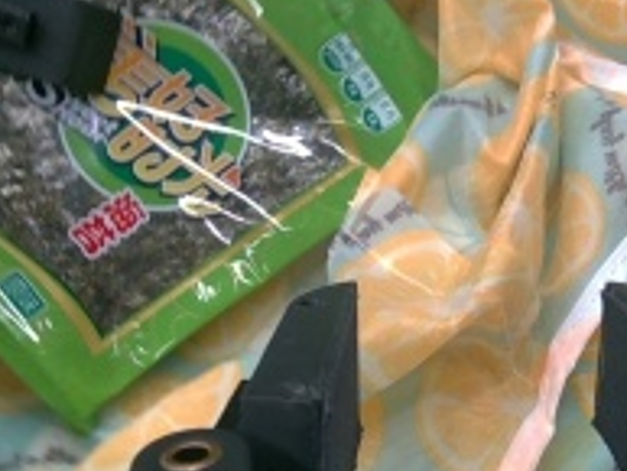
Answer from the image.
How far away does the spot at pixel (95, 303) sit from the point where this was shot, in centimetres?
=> Somewhere near 21.1cm.
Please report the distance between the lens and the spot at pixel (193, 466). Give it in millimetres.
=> I'd estimate 67mm.
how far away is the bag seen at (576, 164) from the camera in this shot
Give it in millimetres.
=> Looks like 181mm.
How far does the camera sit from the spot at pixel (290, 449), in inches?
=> Roughly 2.8in.
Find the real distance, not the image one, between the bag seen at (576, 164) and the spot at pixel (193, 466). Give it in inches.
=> Estimated: 5.7in.
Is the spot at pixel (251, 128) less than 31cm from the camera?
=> yes
